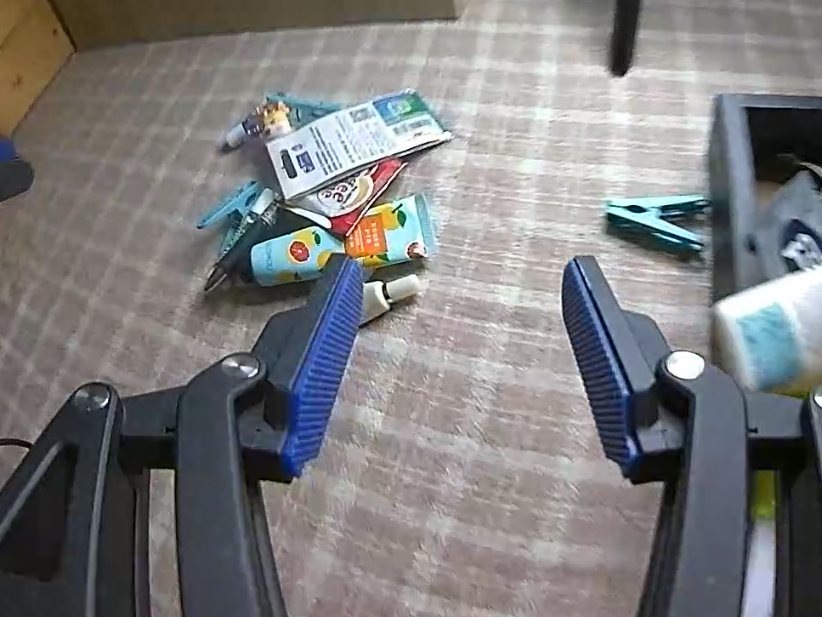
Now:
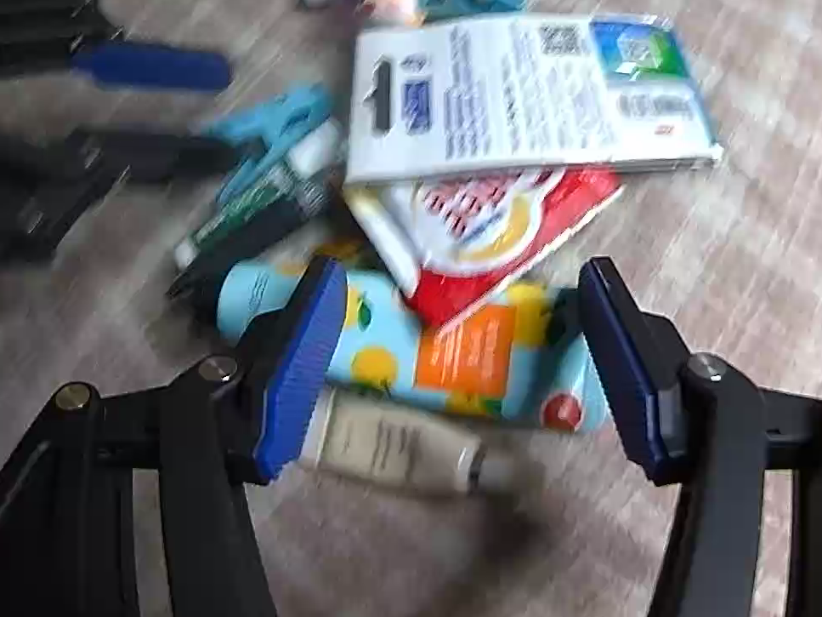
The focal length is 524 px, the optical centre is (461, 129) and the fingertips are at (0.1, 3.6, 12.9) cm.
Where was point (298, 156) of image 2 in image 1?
[256, 208]
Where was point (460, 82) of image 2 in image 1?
[320, 147]
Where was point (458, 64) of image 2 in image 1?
[317, 140]
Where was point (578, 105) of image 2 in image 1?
[375, 137]
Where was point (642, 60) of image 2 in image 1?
[401, 110]
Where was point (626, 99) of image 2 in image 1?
[396, 128]
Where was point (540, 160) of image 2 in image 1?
[365, 163]
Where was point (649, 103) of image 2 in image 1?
[408, 126]
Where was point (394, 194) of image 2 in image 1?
[308, 198]
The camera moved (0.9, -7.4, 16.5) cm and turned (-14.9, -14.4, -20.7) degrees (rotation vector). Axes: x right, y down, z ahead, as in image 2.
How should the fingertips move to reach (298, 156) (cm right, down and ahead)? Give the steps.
Match in image 1: (256, 208)
Lens distortion: small
With the camera's turn undone = (256, 208) rotated by (14.9, 14.4, 20.7) degrees = (404, 22)
Parallax in y = 22 − 156 = -134 px
Pixels from centre = 22 − 129 = -107 px
Depth = (focal length × move down − pixels from centre × move ahead) ÷ parallax = (524 × (-7.4) − (-107) × 16.5) ÷ (-134) = (-3877.6 − (-1765.5)) ÷ (-134) = -2112.1 ÷ (-134) = 15.8 cm
Right of the camera = (x − centre x) × depth ÷ focal length = (298 − 461) × 15.8 ÷ 524 = -4.9 cm
Down from the camera = (y − centre y) × depth ÷ focal length = (156 − 129) × 15.8 ÷ 524 = 0.8 cm
From the fingertips = (right, down, depth) − fingertips = (-4.9, 0.8, 15.8) − (0.1, 3.6, 12.9) = (-5.0, -2.8, 2.9) cm
Between the fingers? no
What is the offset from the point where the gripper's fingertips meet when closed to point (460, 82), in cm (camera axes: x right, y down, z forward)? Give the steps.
Match in image 1: (320, 147)
Lens distortion: small
With the camera's turn undone = (320, 147) rotated by (14.9, 14.4, 20.7) degrees = (478, -15)
Parallax in y = -15 − 82 = -97 px
Pixels from centre = -15 − 129 = -144 px
Depth = (focal length × move down − pixels from centre × move ahead) ÷ parallax = (524 × (-7.4) − (-144) × 16.5) ÷ (-97) = (-3877.6 − (-2376)) ÷ (-97) = -1501.6 ÷ (-97) = 15.5 cm
Right of the camera = (x − centre x) × depth ÷ focal length = (460 − 461) × 15.5 ÷ 524 = 0.0 cm
Down from the camera = (y − centre y) × depth ÷ focal length = (82 − 129) × 15.5 ÷ 524 = -1.4 cm
From the fingertips = (right, down, depth) − fingertips = (0.0, -1.4, 15.5) − (0.1, 3.6, 12.9) = (-0.1, -5.0, 2.6) cm
Between the fingers? no
